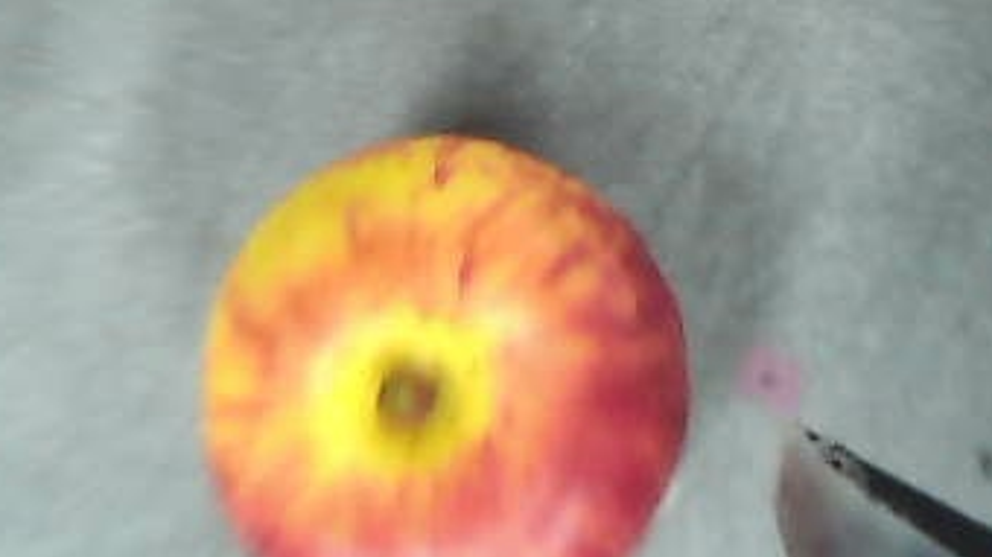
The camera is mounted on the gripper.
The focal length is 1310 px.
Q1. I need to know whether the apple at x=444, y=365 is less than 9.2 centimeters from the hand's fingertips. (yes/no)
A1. yes

